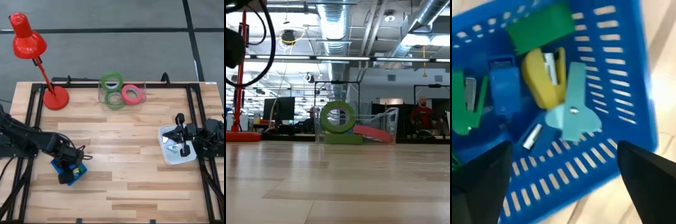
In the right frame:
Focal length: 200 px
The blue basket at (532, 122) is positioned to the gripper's left.
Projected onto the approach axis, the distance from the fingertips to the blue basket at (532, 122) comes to 3.9 centimetres.
